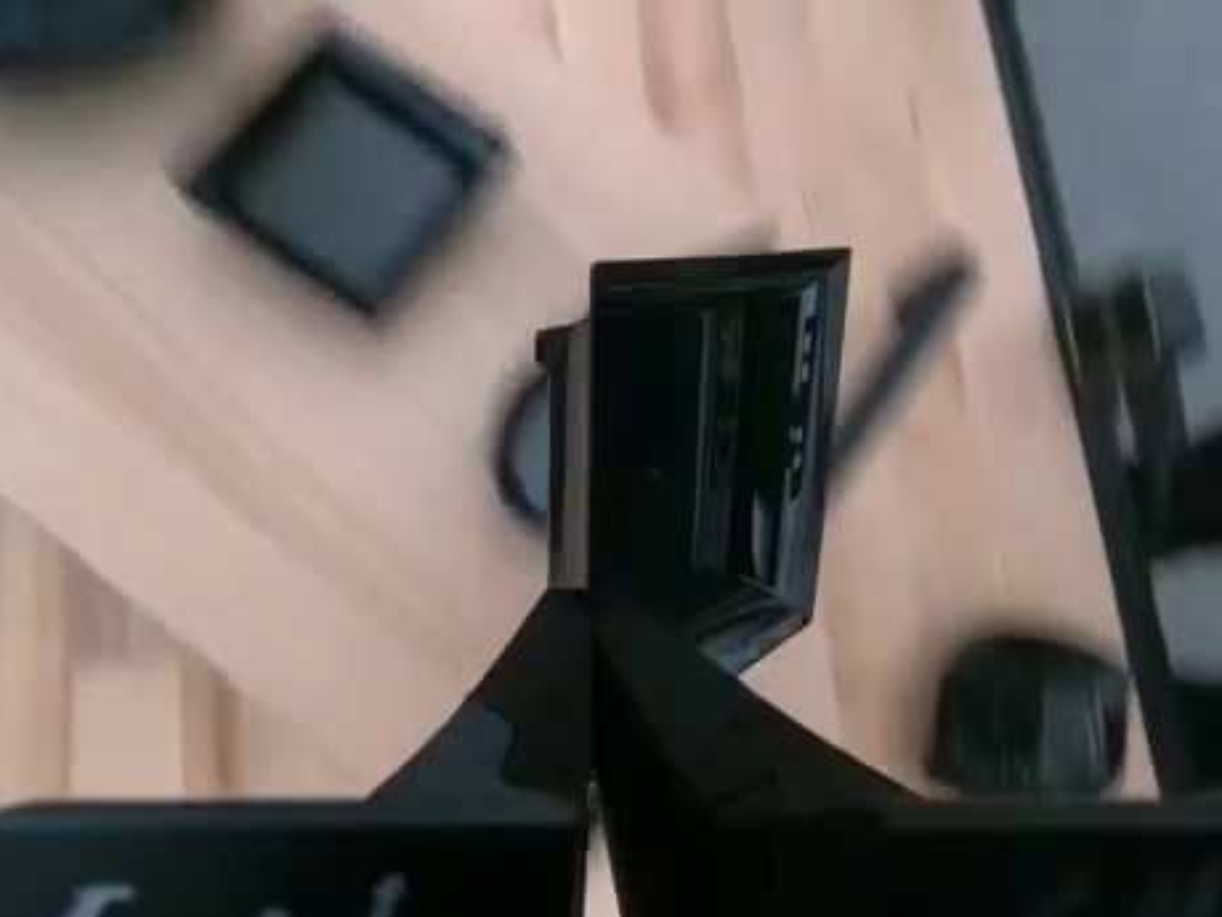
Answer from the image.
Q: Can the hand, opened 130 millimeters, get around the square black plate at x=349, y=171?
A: yes
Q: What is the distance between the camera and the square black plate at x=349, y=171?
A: 222 millimeters
